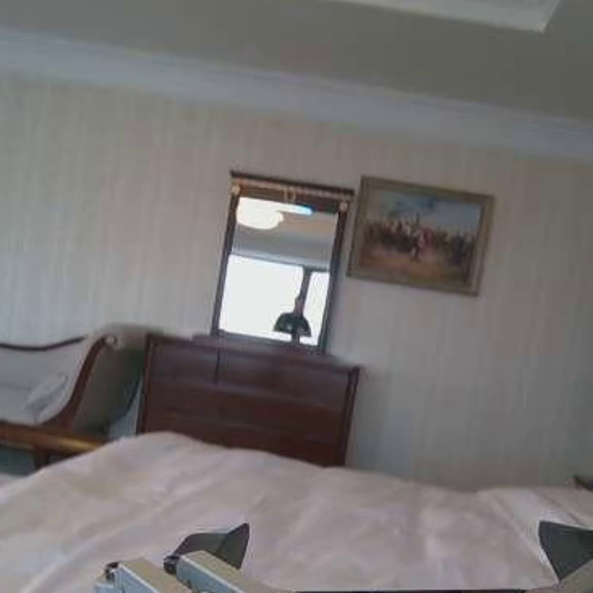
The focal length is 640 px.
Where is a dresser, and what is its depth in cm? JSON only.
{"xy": [281, 401], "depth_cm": 330.6}
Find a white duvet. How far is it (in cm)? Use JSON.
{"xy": [18, 551], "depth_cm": 93.7}
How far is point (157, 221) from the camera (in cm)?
369.4
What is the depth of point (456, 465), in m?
3.768
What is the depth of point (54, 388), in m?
3.181
